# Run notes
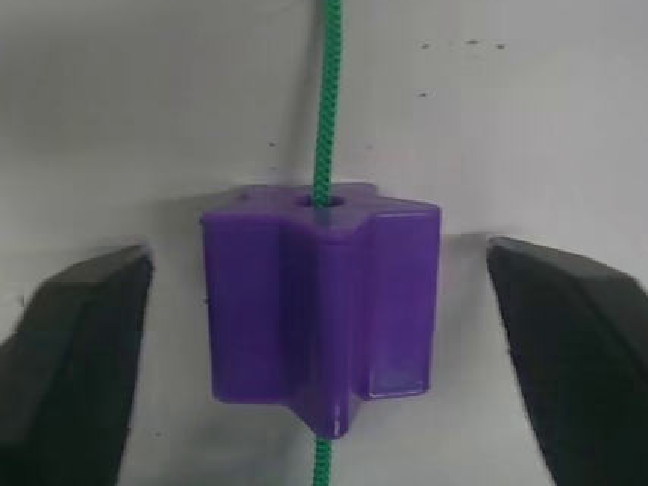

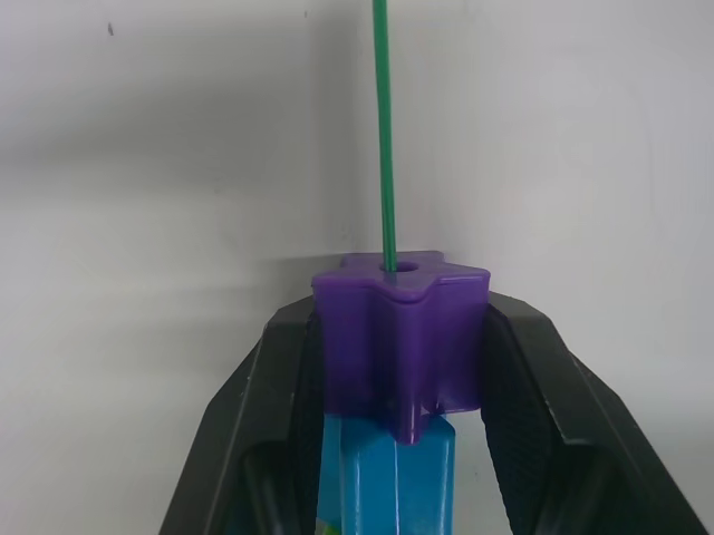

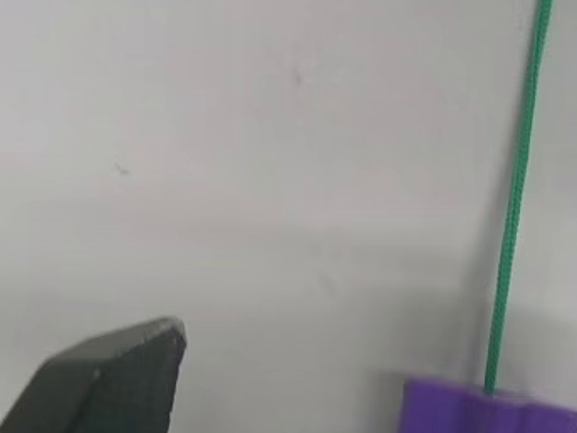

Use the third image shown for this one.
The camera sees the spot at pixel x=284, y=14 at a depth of 5.7in.
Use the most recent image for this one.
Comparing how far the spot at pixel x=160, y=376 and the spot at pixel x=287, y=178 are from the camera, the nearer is the spot at pixel x=160, y=376.
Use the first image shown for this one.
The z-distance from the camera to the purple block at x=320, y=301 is 3.2in.
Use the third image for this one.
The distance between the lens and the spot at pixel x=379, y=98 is 5.5in.
